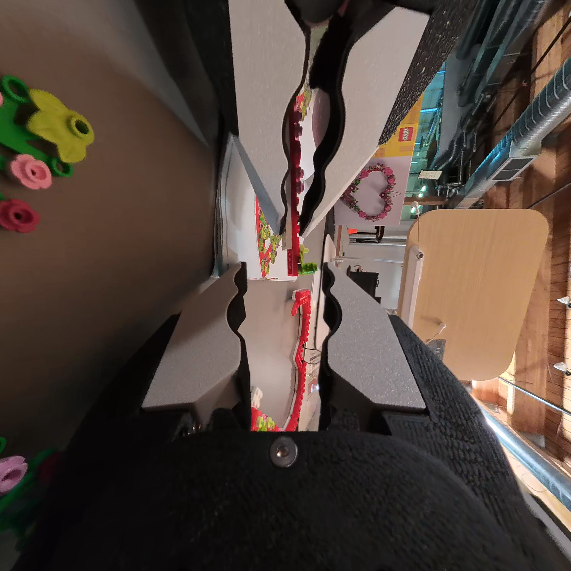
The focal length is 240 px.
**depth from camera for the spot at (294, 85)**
8.8cm.

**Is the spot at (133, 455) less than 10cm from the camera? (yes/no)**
Yes.

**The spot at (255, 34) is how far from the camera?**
7.7cm.

